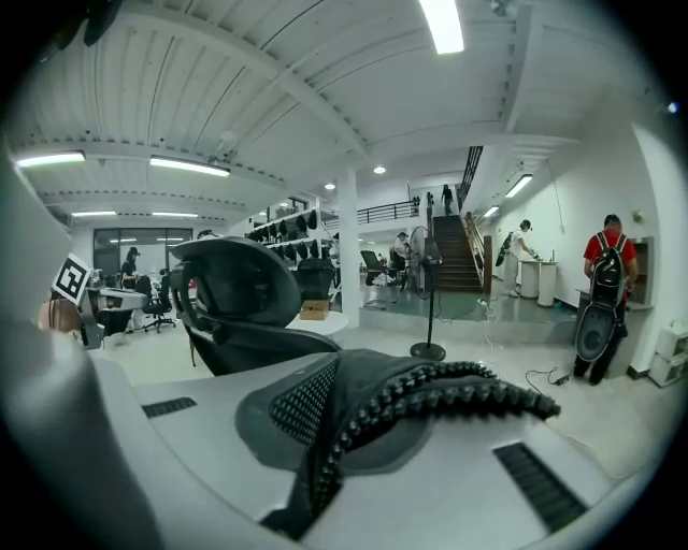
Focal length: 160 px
[request] Locate a chair and estimate the distance from the camera (cm).
[reply] 238,302, 27.0 cm
